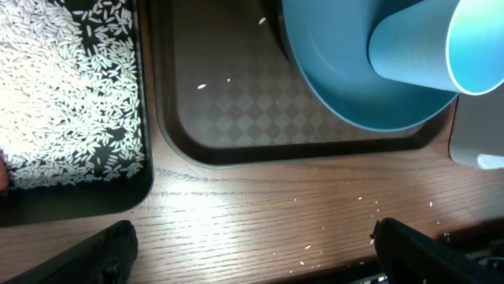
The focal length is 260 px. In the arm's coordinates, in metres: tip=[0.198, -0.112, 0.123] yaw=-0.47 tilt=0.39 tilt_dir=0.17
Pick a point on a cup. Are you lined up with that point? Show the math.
Cup: at (436, 43)
Where the gripper would land: (204, 148)
Offset right in the image: about 0.140 m
Offset up in the image: about 0.081 m
Image right, in the arm's axes = (cos(yaw), sin(yaw)) = (cos(-0.47), sin(-0.47)) = (0.892, -0.453)
Image up, in the arm's axes = (-sin(yaw), cos(yaw)) = (0.453, 0.892)
Move = offset right * image right + offset up * image up = 0.140 * (0.892, -0.453) + 0.081 * (0.453, 0.892) = (0.162, 0.009) m
Target = tip + move = (0.198, -0.112) + (0.162, 0.009) = (0.360, -0.103) m
Length of the move = sqrt(0.162^2 + 0.009^2) = 0.162 m
Lined up (within 0.02 m)? 0.162 >= 0.02, so no
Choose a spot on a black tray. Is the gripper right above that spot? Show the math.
Black tray: at (250, 121)
Where the gripper would land: (204, 148)
Offset right in the image: about 0.040 m
Offset up in the image: about 0.023 m
Image right, in the arm's axes = (cos(yaw), sin(yaw)) = (cos(-0.47), sin(-0.47)) = (0.892, -0.453)
Image up, in the arm's axes = (-sin(yaw), cos(yaw)) = (0.453, 0.892)
Move = offset right * image right + offset up * image up = 0.040 * (0.892, -0.453) + 0.023 * (0.453, 0.892) = (0.046, 0.002) m
Target = tip + move = (0.198, -0.112) + (0.046, 0.002) = (0.244, -0.110) m
Length of the move = sqrt(0.046^2 + 0.002^2) = 0.046 m
Lined up (within 0.02 m)? 0.046 >= 0.02, so no
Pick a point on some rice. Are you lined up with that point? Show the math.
Rice: at (68, 85)
Where the gripper would land: (204, 148)
Offset right in the image: about -0.092 m
Offset up in the image: about 0.052 m
Image right, in the arm's axes = (cos(yaw), sin(yaw)) = (cos(-0.47), sin(-0.47)) = (0.892, -0.453)
Image up, in the arm's axes = (-sin(yaw), cos(yaw)) = (0.453, 0.892)
Move = offset right * image right + offset up * image up = -0.092 * (0.892, -0.453) + 0.052 * (0.453, 0.892) = (-0.059, 0.088) m
Target = tip + move = (0.198, -0.112) + (-0.059, 0.088) = (0.139, -0.024) m
Length of the move = sqrt((-0.059)^2 + 0.088^2) = 0.106 m
Lined up (within 0.02 m)? 0.106 >= 0.02, so no
